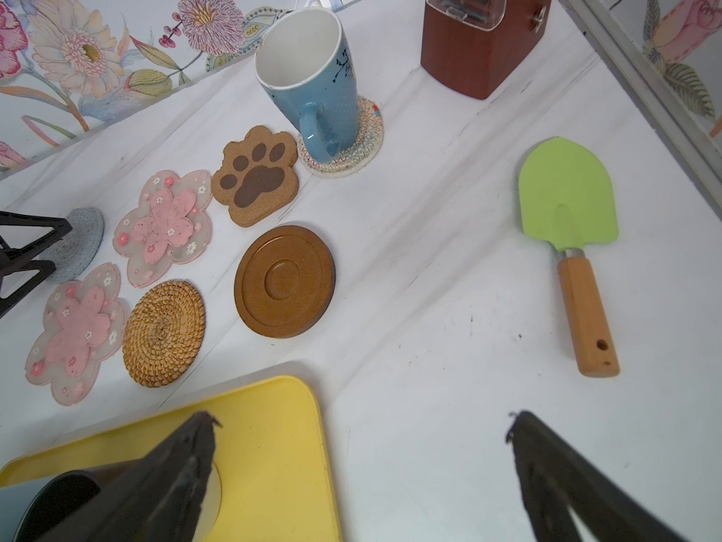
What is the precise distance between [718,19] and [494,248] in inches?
10.37

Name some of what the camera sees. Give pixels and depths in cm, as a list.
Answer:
- beige woven coaster [360,150]: 32.8 cm
- wooden handle [587,315]: 21.3 cm

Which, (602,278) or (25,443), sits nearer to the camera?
(602,278)

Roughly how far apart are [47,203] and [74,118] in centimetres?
15.0

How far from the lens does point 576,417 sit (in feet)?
0.74

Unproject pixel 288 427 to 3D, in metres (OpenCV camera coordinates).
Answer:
(-0.064, 0.129, 0.274)

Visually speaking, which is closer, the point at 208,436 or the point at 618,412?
the point at 208,436

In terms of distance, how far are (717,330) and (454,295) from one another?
176 millimetres

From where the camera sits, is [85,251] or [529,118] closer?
[529,118]

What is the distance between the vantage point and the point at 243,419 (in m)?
0.29

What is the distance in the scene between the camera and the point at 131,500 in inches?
2.58

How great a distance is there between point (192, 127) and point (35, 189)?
11.86 inches

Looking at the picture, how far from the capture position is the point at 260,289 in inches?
12.31

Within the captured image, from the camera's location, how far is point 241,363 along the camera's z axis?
0.31 m

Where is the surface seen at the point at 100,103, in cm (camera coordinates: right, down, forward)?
(-43.2, -26.1, 48.8)

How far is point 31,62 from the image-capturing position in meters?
0.42

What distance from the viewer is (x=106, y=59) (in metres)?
0.44

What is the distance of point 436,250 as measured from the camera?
283mm
